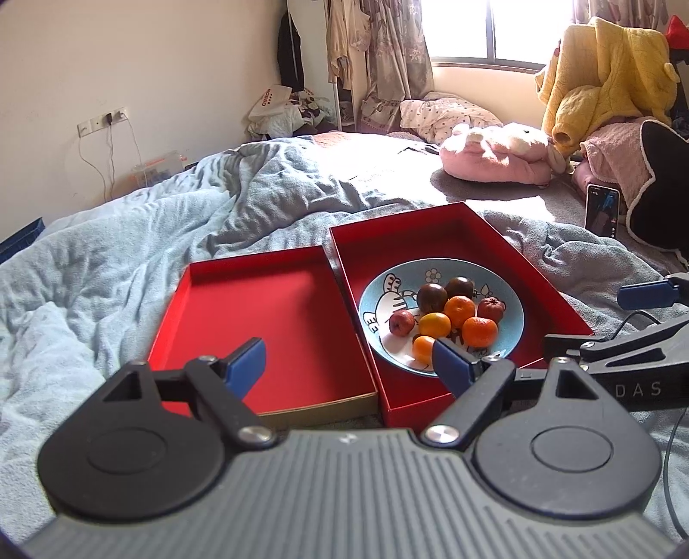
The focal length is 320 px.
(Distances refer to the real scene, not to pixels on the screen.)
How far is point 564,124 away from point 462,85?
1.298m

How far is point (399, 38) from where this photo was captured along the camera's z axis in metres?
1.855

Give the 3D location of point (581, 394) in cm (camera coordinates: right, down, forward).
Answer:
(6.2, 3.5, 6.4)

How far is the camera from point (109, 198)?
60.96 inches

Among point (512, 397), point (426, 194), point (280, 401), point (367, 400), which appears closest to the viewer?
point (512, 397)

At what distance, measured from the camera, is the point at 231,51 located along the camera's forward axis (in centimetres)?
184.1

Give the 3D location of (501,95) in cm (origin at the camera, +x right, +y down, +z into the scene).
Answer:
(98.7, -110.7, 170.6)

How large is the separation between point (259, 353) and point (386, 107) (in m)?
2.276

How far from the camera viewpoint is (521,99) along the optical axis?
1626 millimetres

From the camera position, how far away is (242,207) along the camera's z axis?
0.646m

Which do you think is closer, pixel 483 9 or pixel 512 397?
pixel 512 397

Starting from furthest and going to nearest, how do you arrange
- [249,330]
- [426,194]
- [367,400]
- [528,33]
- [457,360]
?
[528,33] > [426,194] > [249,330] > [367,400] > [457,360]

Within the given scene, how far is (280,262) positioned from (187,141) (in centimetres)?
184.5

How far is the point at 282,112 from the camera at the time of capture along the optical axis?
7.100ft

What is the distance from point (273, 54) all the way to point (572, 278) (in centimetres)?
260.3

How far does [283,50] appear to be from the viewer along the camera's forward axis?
2.103 meters

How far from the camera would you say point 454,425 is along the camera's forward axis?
0.061 metres

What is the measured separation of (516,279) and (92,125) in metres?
2.190

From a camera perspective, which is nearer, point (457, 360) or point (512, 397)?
point (512, 397)

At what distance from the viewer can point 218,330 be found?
399mm

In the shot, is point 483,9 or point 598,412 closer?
point 598,412

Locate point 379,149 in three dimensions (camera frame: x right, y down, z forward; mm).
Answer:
(122, -477, 1262)

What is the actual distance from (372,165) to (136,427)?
1.101 metres
